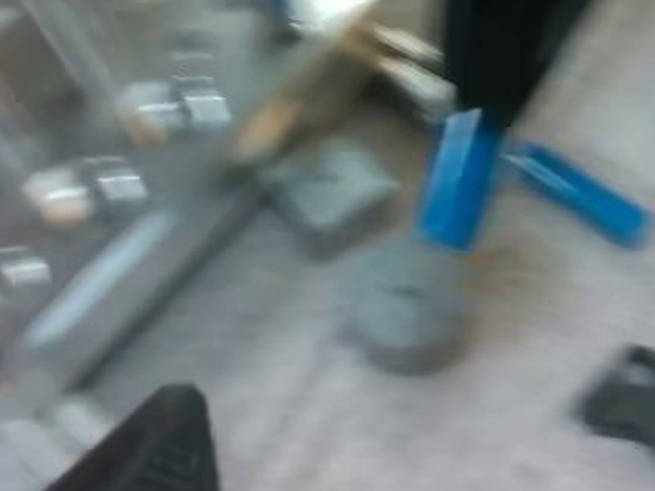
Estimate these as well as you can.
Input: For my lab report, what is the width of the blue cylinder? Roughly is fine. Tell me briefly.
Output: Just about 16 millimeters.
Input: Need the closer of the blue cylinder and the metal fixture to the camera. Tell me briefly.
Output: the blue cylinder
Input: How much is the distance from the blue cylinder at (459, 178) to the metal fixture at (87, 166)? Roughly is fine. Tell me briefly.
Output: roughly 201 millimeters
